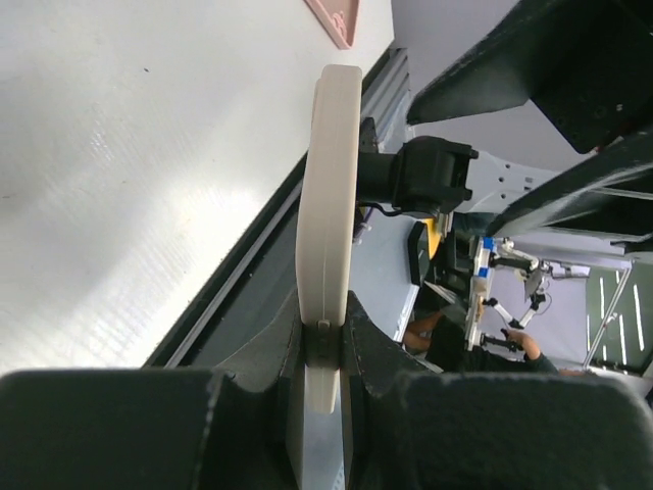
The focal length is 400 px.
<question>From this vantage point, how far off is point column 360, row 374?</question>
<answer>Approximately 2.9 inches.</answer>
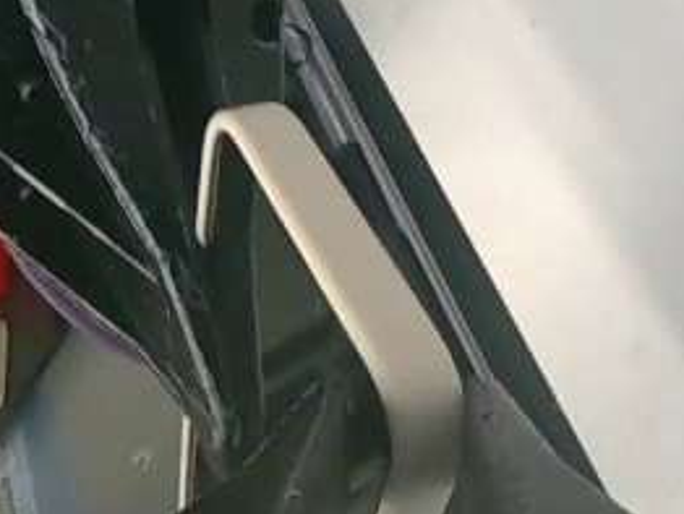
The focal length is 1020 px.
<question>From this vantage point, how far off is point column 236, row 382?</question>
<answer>Approximately 7.7 inches.</answer>
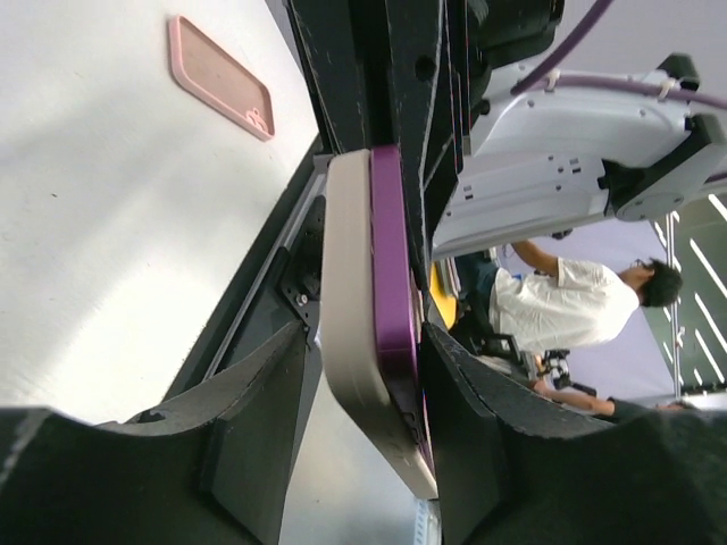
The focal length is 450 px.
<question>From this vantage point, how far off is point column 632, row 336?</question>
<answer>Approximately 131.7 inches.</answer>
